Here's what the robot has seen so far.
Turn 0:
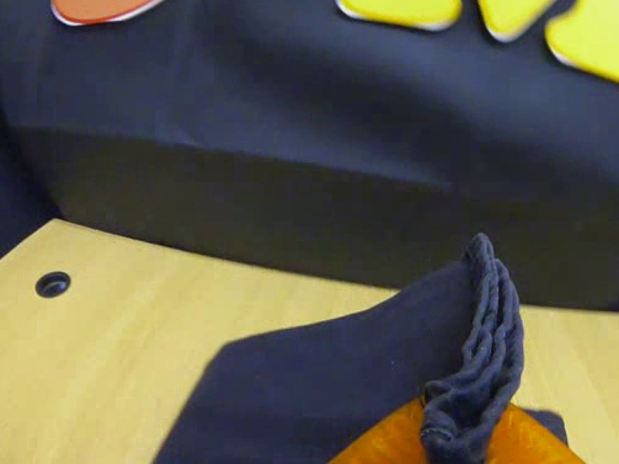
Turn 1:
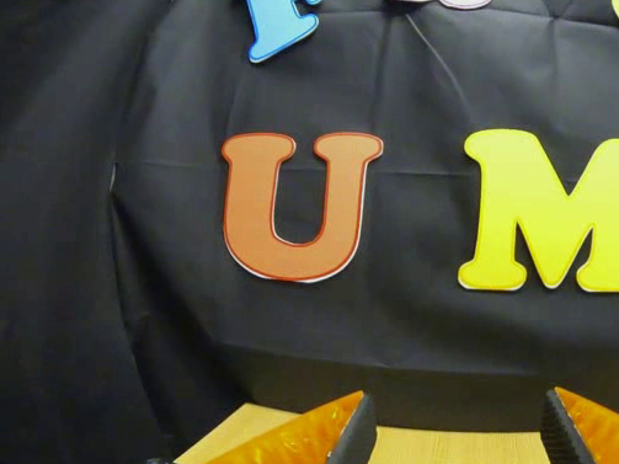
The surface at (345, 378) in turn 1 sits 720 mm from the camera.
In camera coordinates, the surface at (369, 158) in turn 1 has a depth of 678 mm.
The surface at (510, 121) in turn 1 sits 575 mm from the camera.
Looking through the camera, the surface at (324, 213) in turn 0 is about 408 mm away.
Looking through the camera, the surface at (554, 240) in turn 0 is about 350 mm away.
